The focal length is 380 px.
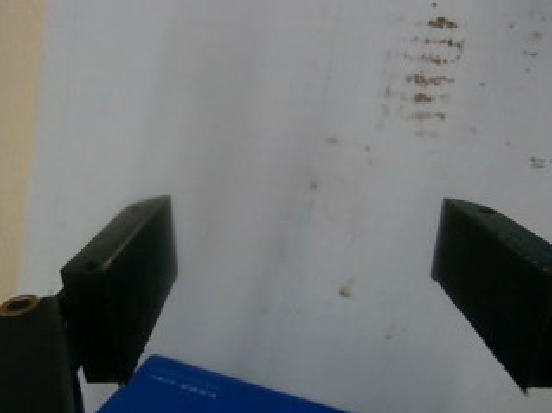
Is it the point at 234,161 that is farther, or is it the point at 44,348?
the point at 234,161

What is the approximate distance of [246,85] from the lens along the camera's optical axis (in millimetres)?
248

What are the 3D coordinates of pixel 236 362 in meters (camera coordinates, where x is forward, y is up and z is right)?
(0.272, -0.113, -0.029)

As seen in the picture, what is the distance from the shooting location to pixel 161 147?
260mm

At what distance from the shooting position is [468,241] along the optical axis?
0.089m

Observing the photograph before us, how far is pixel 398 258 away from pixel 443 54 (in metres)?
0.131

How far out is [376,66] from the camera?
0.237 meters

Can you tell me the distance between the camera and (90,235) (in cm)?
27.5

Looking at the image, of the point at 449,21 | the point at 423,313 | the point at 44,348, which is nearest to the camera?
the point at 44,348

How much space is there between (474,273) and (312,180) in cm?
16.7

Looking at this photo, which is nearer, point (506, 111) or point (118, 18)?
point (506, 111)

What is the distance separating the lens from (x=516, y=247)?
7.5 centimetres

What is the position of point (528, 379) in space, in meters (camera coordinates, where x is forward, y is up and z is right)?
(0.072, -0.033, 0.048)

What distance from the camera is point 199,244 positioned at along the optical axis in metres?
0.265

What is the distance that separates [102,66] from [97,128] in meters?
0.043

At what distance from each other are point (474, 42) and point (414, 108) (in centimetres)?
5.1

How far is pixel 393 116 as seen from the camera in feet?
0.783

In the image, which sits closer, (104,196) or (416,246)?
(416,246)

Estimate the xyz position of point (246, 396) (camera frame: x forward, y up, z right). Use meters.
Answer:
(0.256, -0.131, -0.020)

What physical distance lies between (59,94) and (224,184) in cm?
13.6

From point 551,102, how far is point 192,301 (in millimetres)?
264

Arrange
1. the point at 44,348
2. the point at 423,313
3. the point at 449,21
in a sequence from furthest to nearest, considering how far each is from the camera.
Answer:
the point at 423,313, the point at 449,21, the point at 44,348

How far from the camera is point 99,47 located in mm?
257
